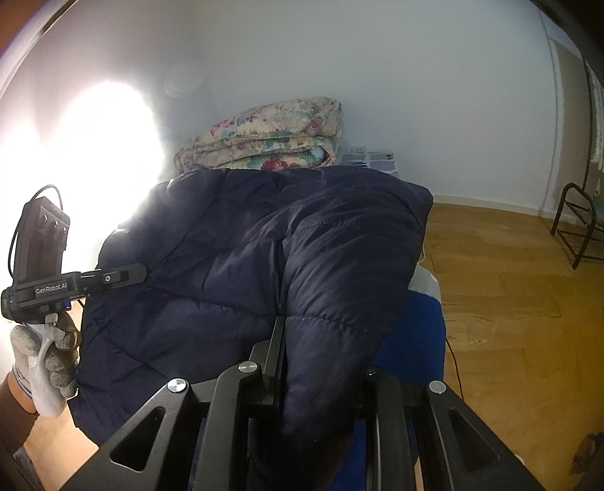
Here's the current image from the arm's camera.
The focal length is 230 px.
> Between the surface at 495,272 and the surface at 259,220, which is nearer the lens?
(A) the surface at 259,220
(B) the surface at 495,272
(A)
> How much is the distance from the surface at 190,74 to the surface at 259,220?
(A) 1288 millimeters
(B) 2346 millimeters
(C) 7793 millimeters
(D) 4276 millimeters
(A)
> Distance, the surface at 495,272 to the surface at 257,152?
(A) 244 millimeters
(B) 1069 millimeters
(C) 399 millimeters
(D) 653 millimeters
(B)
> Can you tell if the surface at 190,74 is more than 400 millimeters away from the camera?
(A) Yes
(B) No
(A)
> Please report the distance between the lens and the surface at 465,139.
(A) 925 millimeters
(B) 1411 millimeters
(A)
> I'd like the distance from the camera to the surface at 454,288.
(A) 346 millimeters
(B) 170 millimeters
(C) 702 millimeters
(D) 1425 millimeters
(C)
